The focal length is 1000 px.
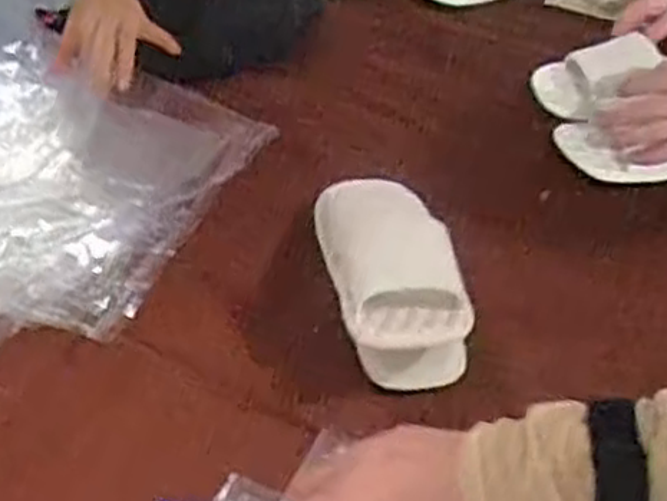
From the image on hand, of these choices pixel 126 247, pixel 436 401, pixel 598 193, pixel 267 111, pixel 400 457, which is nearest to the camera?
pixel 400 457

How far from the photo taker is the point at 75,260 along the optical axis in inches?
33.00

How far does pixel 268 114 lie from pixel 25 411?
0.439 meters

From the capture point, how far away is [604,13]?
1.148 meters

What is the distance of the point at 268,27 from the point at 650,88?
41.2cm

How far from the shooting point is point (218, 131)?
0.958m

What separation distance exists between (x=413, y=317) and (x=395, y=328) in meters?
0.017

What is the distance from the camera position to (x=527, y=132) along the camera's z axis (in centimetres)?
103.3

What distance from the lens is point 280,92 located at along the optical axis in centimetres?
106.0

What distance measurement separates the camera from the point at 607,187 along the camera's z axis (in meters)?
0.945

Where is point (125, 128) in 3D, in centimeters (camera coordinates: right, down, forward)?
(-21.1, -12.4, 99.9)

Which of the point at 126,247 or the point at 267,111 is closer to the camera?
the point at 126,247

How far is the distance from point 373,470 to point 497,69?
656 mm

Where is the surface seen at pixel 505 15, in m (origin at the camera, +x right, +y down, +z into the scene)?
(0.199, -0.273, 1.167)

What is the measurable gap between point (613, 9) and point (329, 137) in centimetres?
36.0

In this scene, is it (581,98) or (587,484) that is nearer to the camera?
(587,484)

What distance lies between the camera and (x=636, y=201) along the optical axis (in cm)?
95.2

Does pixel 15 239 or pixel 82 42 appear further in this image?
pixel 82 42

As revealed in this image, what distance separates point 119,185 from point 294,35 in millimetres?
318

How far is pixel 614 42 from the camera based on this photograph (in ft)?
3.376

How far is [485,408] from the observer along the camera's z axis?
0.775m

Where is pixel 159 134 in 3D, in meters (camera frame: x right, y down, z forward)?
(-0.175, -0.117, 0.993)

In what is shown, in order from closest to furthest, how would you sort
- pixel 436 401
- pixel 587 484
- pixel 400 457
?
pixel 587 484, pixel 400 457, pixel 436 401
